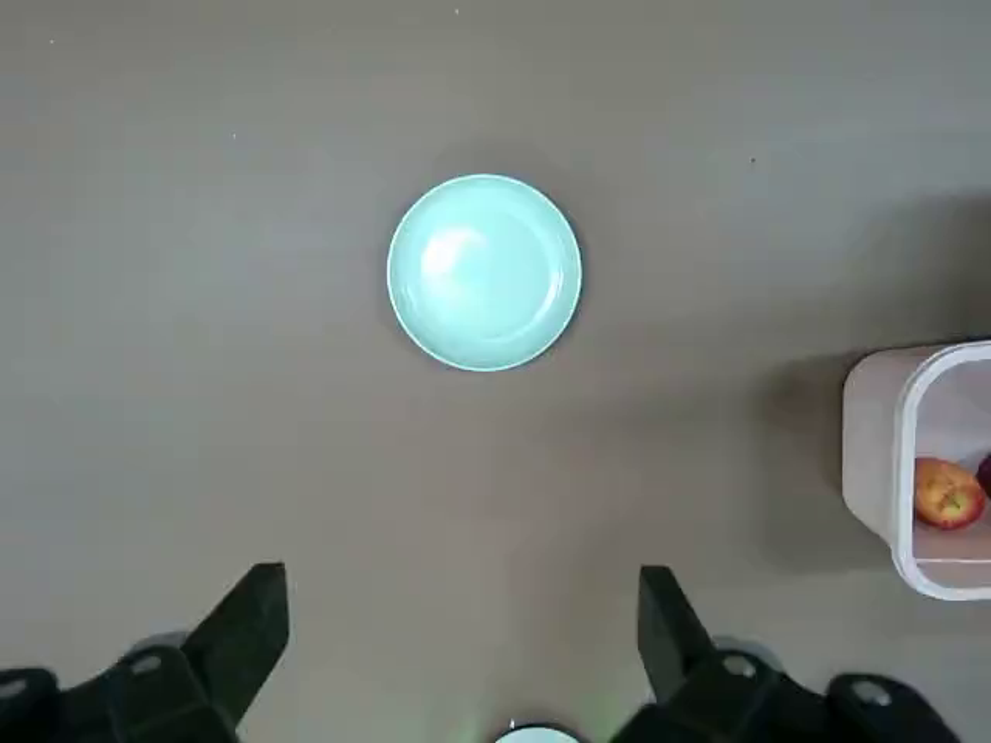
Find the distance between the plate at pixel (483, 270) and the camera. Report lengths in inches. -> About 25.0in.
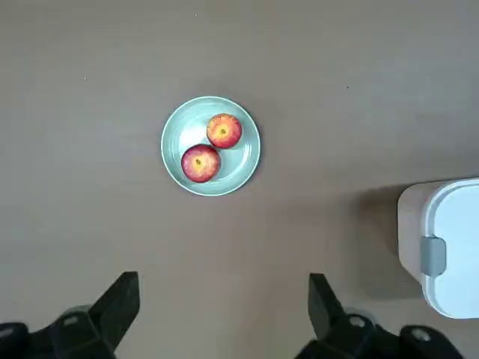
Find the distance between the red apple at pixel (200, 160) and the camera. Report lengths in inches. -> About 21.4in.
